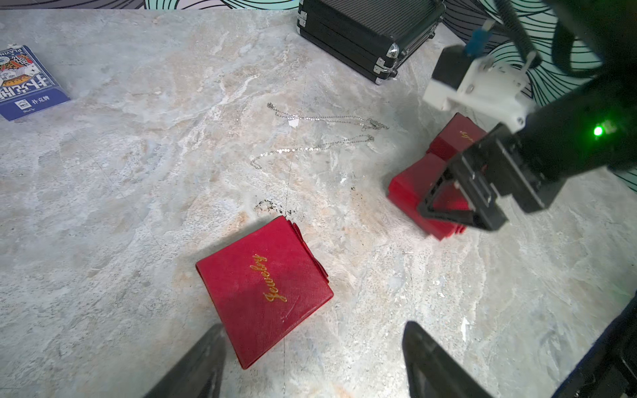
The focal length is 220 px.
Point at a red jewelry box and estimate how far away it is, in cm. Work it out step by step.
Position in the image: (264, 277)
Edge pixels: (239, 240), (290, 330)
Apparent size = √((290 − 239)² + (330 − 240)²) = 103 px
Actual size ≈ 8.2 cm
Distance from the camera = focal length × actual size / apparent size = 220 × 8.2 / 103 = 17.5 cm
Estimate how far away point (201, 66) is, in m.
0.350
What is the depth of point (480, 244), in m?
0.290
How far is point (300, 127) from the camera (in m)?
0.326
